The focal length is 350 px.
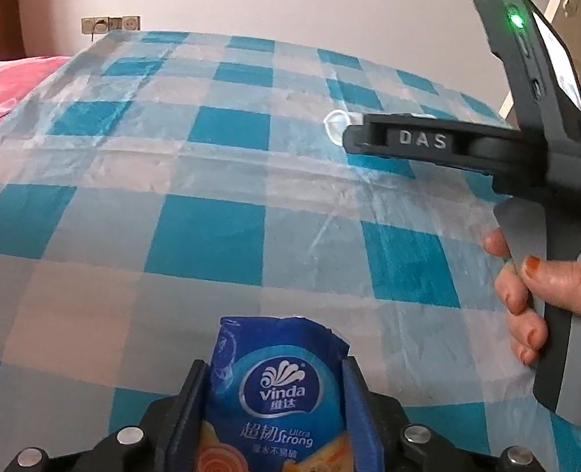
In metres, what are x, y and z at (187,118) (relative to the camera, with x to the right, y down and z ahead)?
(-0.076, -0.091, 0.251)

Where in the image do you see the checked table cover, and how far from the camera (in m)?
[165, 249], 0.165 m

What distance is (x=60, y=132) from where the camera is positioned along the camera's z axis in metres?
0.215

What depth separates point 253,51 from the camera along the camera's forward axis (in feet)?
1.257

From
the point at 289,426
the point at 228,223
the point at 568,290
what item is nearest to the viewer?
the point at 289,426

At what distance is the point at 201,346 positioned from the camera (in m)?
0.137

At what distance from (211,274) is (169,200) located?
2.18 inches

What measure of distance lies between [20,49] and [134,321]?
7.255 ft

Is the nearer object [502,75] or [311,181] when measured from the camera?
[311,181]

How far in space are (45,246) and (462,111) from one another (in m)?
0.471

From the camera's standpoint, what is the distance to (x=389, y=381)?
14.3 cm

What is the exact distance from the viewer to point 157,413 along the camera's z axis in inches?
3.11

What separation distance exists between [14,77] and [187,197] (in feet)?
2.216

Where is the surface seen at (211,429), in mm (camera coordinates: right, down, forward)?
(-23, 56, 89)

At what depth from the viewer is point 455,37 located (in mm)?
1165

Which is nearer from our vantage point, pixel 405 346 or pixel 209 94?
pixel 405 346

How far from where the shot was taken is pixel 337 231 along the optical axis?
0.198 m

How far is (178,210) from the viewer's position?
0.184 metres
